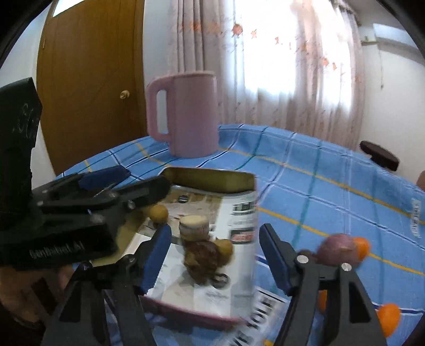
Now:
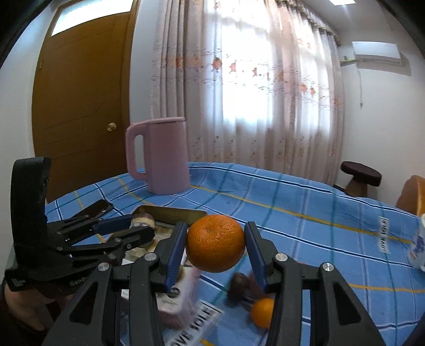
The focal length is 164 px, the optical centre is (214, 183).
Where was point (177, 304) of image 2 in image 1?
[228, 297]
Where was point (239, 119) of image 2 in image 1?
[261, 88]
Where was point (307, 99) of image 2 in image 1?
[329, 74]
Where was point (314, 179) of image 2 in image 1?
hidden
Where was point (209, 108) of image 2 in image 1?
[230, 74]
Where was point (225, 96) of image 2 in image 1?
[246, 62]
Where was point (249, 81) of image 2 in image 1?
[271, 49]
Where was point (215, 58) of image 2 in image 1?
[235, 24]
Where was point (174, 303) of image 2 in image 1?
[224, 296]
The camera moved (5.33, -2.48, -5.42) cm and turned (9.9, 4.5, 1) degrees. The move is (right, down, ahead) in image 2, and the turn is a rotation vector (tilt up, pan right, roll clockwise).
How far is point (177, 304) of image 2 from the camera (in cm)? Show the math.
Match in image 1: (228, 297)
Lens distortion: too large to triangulate
Depth ≈ 16.2 cm
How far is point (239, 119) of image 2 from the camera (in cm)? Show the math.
Match in image 1: (261, 88)
Lens distortion: too large to triangulate
Depth ≈ 120.2 cm
